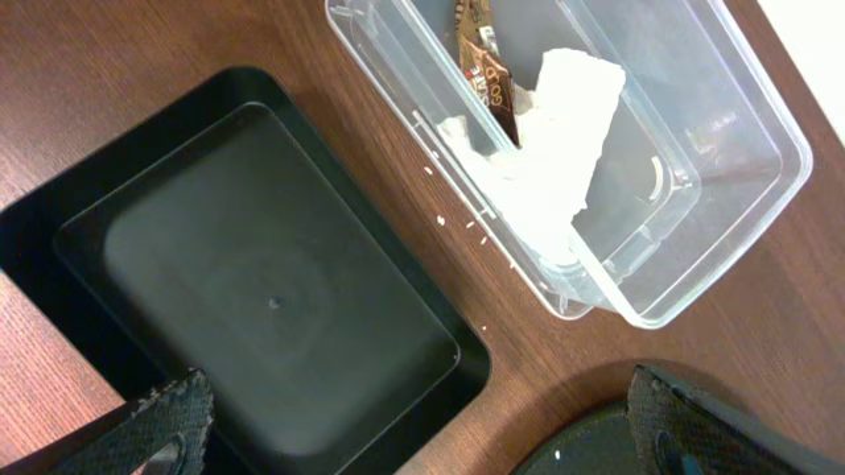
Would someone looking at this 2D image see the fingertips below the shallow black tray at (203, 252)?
yes
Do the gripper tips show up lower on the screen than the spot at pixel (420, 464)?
no
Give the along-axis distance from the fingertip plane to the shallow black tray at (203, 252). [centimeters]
19.2cm
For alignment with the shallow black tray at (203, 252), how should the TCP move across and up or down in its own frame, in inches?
left: 6.0in, down: 2.7in
